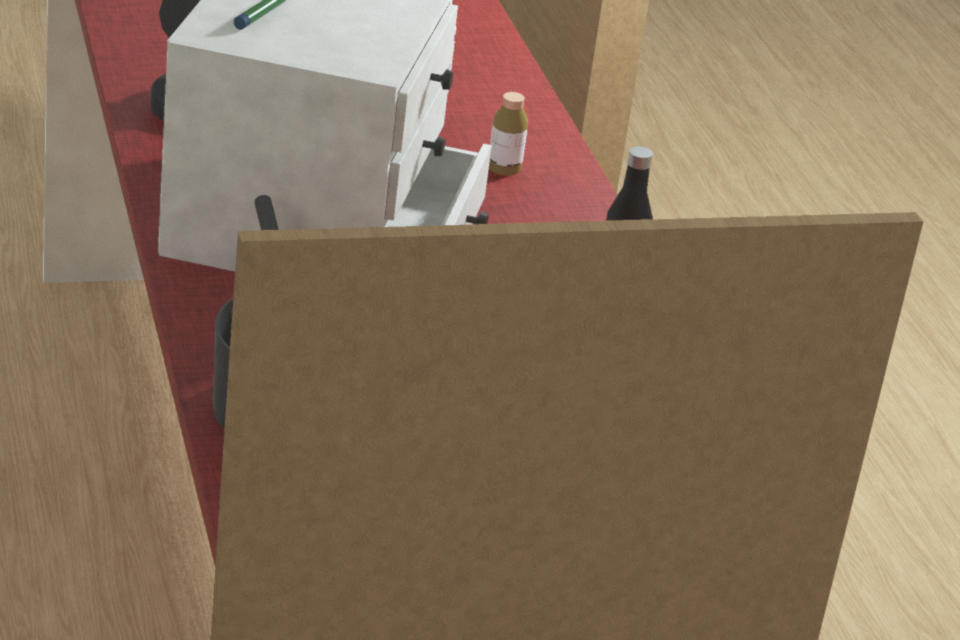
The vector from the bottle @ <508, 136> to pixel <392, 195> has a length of 41 centimeters.
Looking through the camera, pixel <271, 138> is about 281 centimeters away.
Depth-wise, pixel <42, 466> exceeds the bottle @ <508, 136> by 59 centimeters.
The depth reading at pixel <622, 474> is 242 centimeters.
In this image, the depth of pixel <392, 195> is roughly 283 centimeters.
